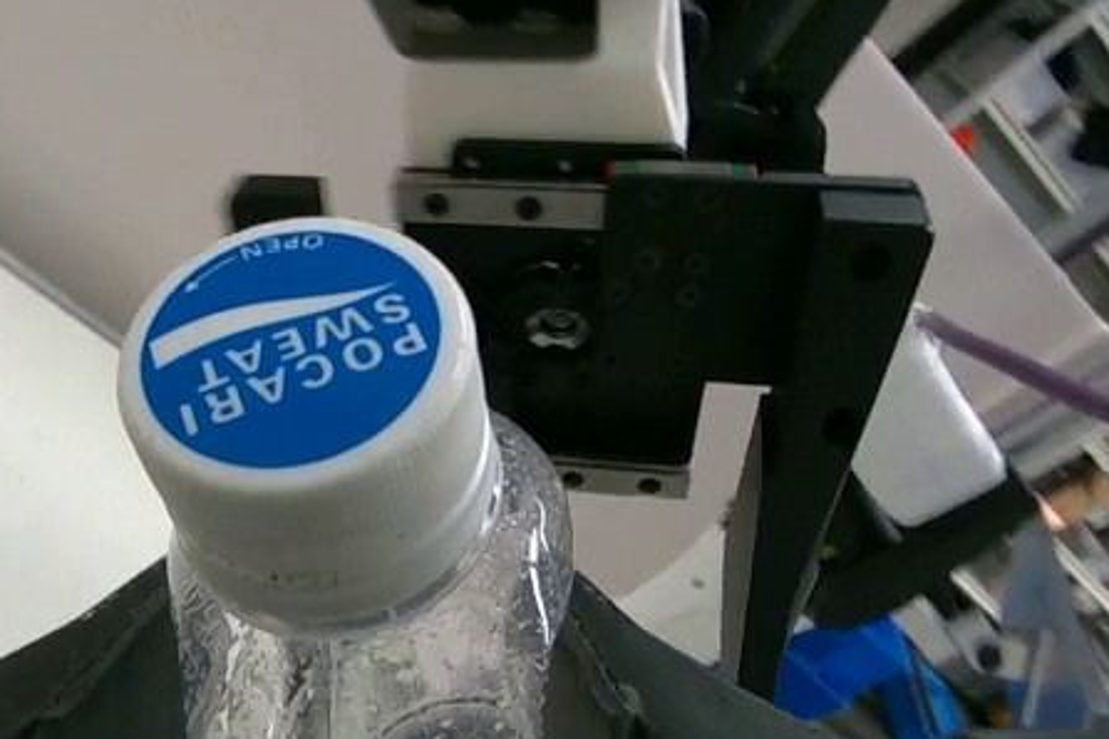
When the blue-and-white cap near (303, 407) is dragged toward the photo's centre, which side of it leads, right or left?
right
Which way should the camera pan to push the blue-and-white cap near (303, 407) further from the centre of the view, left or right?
right
